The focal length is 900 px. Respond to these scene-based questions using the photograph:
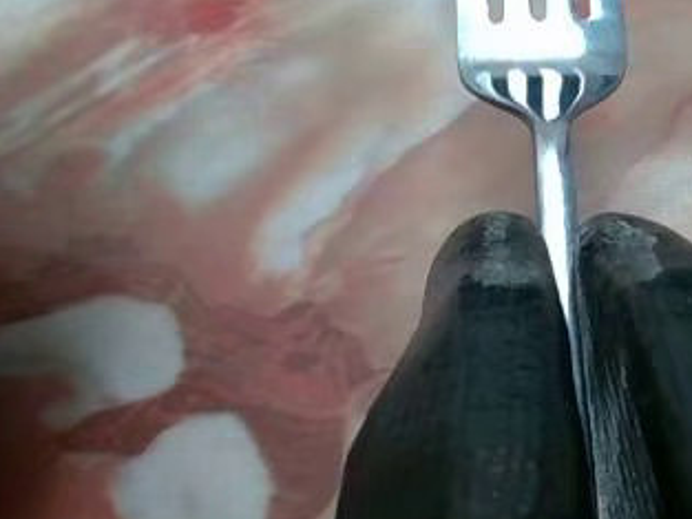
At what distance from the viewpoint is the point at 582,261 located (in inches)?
3.94

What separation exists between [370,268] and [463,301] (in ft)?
0.198

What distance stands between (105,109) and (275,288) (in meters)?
0.073

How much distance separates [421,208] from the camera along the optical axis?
14.3 cm

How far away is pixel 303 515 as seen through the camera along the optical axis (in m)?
0.110

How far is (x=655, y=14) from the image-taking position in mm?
166

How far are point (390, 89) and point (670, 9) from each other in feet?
0.184

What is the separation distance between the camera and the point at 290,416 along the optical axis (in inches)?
4.77

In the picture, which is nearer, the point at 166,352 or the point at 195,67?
the point at 166,352

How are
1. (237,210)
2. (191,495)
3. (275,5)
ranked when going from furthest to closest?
(275,5)
(237,210)
(191,495)

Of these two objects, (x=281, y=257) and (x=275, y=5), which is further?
(x=275, y=5)

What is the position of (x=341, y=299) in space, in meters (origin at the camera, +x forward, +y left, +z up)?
(0.134, 0.001, -0.006)

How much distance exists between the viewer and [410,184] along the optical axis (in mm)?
147

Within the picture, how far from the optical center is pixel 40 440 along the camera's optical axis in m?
0.127

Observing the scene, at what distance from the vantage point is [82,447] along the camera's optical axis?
12.4 cm

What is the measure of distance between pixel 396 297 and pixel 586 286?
4.5 centimetres

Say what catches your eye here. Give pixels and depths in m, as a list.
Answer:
- fork (542, 34): 0.145 m

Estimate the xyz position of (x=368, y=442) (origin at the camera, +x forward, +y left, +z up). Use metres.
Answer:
(0.069, -0.002, -0.014)
